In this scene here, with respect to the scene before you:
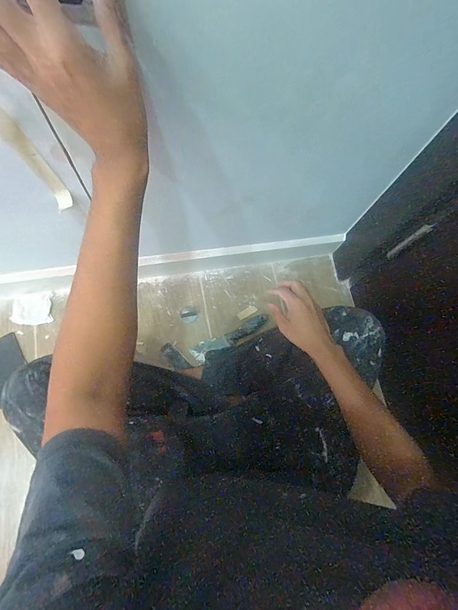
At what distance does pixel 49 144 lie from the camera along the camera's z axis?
400 mm

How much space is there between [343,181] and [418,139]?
16.2 centimetres

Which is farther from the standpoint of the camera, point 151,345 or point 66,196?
point 151,345

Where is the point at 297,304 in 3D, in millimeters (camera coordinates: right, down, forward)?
(135, 2, 577)

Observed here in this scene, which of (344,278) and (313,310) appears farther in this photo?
(344,278)

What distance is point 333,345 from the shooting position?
56.2 centimetres

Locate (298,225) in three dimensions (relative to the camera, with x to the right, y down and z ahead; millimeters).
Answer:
(184, -206, 788)

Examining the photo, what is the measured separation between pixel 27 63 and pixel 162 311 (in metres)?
0.608

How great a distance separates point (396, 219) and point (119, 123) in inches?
22.60

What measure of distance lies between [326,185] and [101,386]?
2.059ft

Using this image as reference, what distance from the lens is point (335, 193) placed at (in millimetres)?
696

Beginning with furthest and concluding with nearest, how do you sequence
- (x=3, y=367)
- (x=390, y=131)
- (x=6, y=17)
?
(x=3, y=367), (x=390, y=131), (x=6, y=17)

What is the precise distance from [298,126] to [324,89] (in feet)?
0.226

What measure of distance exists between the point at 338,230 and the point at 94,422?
0.739m

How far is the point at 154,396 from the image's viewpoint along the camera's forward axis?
0.568 metres

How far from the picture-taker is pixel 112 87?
0.271 metres

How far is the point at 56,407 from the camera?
27.5 cm

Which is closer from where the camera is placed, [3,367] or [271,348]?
[271,348]

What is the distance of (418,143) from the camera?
52.5cm

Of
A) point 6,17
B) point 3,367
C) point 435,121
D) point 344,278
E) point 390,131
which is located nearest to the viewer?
point 6,17

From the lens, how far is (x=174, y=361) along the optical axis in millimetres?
777

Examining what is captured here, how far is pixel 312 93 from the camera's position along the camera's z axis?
1.782 ft

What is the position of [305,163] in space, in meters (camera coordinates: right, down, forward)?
(0.163, -0.298, 0.637)
